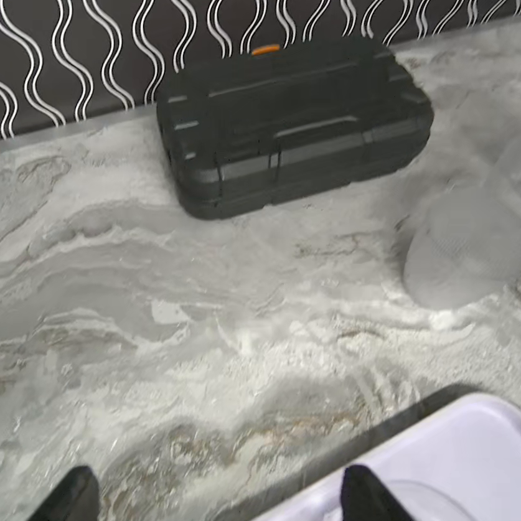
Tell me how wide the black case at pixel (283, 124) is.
13.8 centimeters
